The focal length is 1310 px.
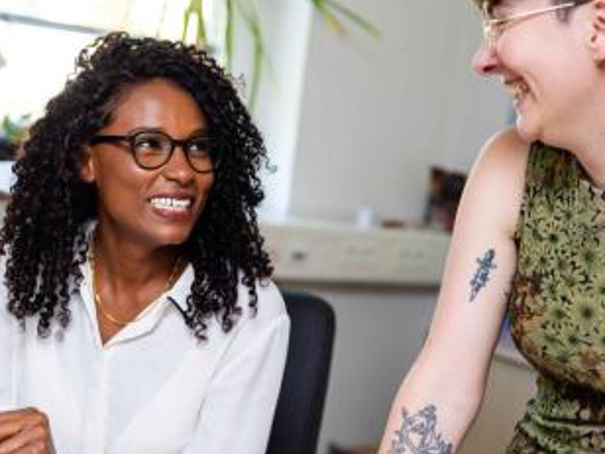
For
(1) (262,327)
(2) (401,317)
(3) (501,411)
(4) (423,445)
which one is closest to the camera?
(4) (423,445)

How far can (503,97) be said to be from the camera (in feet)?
12.7

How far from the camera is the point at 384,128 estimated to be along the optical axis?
3.92 metres

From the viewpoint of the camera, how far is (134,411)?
5.82 ft

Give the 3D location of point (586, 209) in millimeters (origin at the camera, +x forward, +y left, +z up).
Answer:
(1515, -328, 20)

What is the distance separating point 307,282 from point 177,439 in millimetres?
1944

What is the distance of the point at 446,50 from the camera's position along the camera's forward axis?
4.05m

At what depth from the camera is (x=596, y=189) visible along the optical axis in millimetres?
1517

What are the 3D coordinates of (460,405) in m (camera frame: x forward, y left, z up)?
(1.55, -0.19, -0.21)

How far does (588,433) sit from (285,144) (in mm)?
2267

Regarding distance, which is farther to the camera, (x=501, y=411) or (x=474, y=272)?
(x=501, y=411)

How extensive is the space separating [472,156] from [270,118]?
2.18ft

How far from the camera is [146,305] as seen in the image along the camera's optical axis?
1.83 m

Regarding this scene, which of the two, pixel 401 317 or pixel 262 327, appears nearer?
pixel 262 327

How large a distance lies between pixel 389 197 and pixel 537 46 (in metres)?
2.58

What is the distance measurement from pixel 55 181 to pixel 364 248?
192 centimetres

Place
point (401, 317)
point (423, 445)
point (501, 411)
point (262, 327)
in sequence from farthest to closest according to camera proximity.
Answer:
point (401, 317), point (501, 411), point (262, 327), point (423, 445)

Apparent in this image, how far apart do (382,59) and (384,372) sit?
0.94 meters

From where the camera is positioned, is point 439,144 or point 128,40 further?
point 439,144

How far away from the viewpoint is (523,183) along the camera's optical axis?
1.59 metres

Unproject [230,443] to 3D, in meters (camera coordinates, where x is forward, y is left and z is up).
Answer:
(1.71, 0.09, -0.28)

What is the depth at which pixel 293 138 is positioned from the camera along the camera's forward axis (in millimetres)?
3698

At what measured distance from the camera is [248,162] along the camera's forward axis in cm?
192
